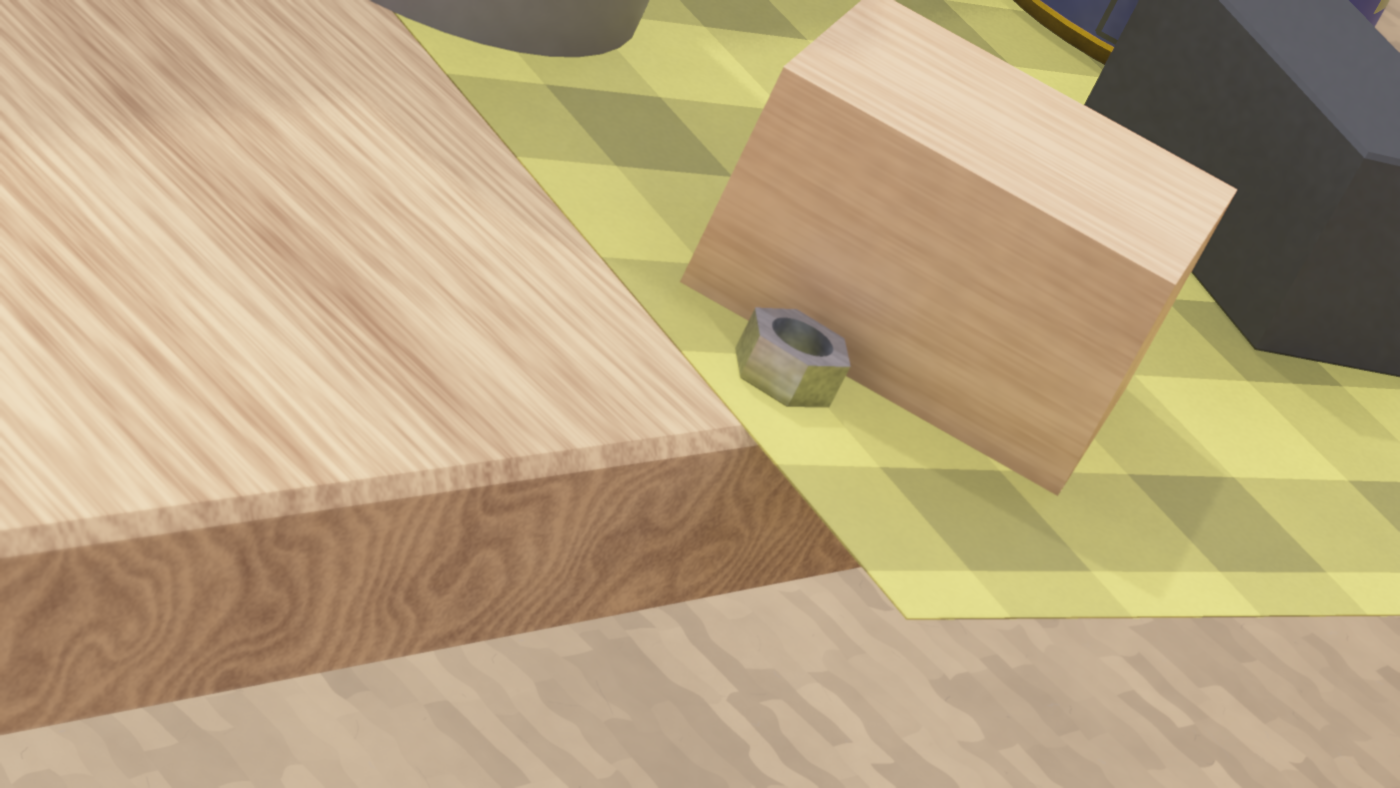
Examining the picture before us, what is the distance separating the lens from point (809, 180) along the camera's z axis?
0.471m

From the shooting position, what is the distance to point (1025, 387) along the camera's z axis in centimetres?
47.1

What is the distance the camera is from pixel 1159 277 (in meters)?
0.460

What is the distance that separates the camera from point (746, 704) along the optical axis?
7.304 feet

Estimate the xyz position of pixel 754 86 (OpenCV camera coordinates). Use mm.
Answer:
(8, -47, 551)

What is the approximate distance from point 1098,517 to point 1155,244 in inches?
1.45

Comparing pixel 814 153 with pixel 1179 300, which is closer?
pixel 814 153

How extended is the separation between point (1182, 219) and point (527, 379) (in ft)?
0.315

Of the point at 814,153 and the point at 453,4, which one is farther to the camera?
the point at 453,4

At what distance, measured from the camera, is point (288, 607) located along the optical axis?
408 mm

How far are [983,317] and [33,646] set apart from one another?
5.68 inches

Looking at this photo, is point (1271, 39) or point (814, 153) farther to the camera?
point (1271, 39)

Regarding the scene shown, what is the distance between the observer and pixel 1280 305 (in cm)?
54.0

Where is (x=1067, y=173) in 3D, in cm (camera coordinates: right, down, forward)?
(4.9, -2.9, 47.7)

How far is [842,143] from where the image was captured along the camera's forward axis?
0.468m

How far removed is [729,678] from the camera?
224.4 centimetres

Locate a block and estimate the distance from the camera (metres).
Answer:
[959,234], 0.467 metres
